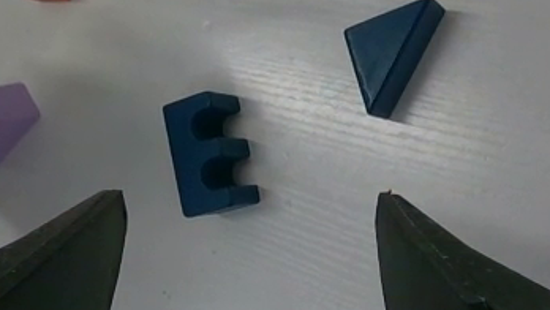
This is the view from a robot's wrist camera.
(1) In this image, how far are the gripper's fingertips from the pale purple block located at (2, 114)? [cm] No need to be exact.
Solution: Approximately 29 centimetres
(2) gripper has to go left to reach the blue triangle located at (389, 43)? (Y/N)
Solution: N
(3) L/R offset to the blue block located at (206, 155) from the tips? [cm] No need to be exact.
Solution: 3 centimetres left
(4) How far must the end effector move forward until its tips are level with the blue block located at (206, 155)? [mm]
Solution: Approximately 104 millimetres
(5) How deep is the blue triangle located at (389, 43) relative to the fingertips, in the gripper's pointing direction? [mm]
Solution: Approximately 118 millimetres
